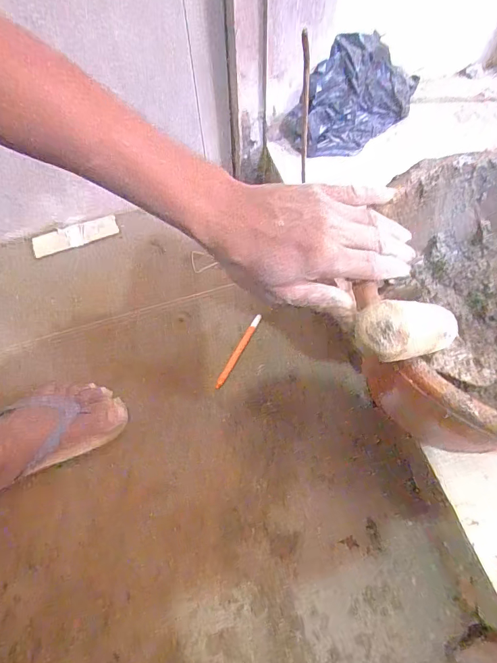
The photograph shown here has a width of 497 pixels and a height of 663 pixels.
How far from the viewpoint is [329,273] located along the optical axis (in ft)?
0.99

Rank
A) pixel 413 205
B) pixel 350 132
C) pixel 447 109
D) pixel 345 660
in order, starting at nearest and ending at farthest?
pixel 413 205
pixel 345 660
pixel 350 132
pixel 447 109

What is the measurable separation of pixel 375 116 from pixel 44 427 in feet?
2.15

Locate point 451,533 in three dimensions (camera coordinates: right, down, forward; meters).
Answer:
(0.227, 0.226, 0.475)

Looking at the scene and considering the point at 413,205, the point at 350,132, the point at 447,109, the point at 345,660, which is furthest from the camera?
the point at 447,109

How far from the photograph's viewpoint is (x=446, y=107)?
712 mm

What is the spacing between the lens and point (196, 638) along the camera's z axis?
1.529 ft

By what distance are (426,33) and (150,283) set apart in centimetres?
59.9

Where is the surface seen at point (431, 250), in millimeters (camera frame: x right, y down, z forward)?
(196, -87, 454)

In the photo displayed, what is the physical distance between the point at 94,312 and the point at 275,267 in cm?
49.4

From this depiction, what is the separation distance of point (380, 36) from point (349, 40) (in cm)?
7.4

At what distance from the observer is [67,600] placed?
0.48m

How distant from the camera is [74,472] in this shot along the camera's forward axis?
547mm

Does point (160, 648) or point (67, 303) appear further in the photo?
point (67, 303)

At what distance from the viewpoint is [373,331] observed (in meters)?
0.23

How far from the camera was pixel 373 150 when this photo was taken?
662 millimetres

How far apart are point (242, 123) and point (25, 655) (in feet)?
2.42

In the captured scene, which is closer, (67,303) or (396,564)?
(396,564)

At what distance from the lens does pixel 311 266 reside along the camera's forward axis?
295 millimetres

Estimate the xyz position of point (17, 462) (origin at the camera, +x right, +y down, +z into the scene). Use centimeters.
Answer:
(-28.1, 16.0, 51.7)

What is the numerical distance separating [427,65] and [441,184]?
460mm

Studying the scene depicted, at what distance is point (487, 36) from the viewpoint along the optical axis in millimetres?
704
